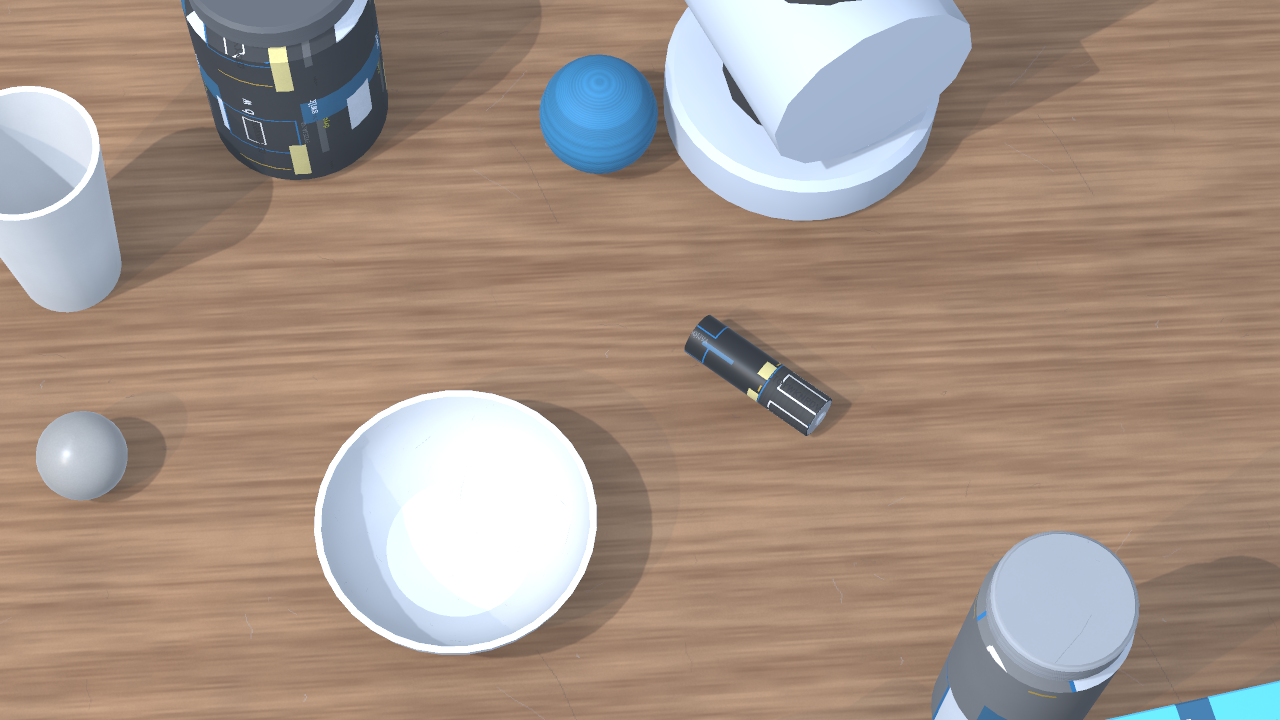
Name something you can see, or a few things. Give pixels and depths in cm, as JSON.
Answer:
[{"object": "battery", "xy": [758, 375], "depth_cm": 102.4}, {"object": "ball", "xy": [598, 114], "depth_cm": 104.4}]

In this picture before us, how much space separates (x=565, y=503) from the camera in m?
0.995

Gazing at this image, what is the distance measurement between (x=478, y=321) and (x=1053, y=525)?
0.282 meters

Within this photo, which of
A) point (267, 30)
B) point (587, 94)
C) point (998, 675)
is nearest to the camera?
point (998, 675)

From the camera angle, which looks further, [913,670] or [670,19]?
[670,19]

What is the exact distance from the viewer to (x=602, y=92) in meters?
1.045

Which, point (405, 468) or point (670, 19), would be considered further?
point (670, 19)

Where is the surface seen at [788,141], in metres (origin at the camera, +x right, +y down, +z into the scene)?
(0.067, -0.098, 1.008)

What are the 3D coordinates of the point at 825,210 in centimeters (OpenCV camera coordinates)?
(8.9, -7.1, 107.1)

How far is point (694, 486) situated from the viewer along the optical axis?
1.021m

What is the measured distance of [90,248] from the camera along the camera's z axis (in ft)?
3.298

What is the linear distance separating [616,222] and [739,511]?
159mm

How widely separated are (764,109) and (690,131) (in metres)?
0.075

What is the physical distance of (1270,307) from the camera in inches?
42.04

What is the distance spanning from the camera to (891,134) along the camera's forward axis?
1064mm

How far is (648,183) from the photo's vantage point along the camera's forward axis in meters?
1.089

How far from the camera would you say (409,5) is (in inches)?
44.52

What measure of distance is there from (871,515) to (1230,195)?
25.0 centimetres
